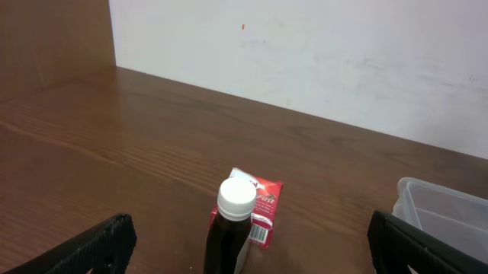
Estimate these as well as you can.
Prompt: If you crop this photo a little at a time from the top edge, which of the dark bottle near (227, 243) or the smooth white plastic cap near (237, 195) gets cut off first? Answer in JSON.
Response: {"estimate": "the smooth white plastic cap"}

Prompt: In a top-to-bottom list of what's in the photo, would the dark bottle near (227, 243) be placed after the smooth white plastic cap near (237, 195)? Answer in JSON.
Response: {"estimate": "yes"}

